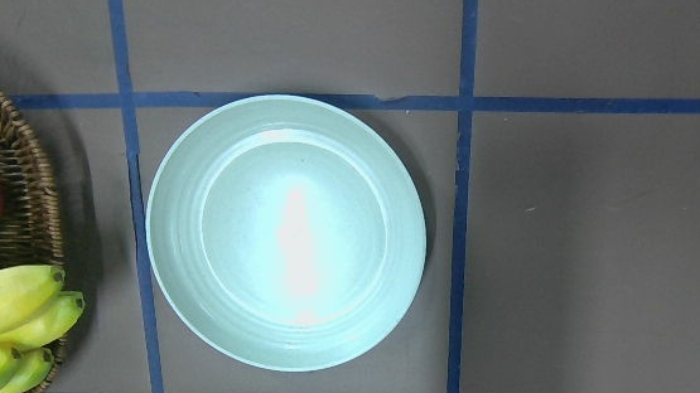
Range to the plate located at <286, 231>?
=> It's 17.0 inches away.
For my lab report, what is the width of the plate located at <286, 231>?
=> I'd estimate 7.7 inches.
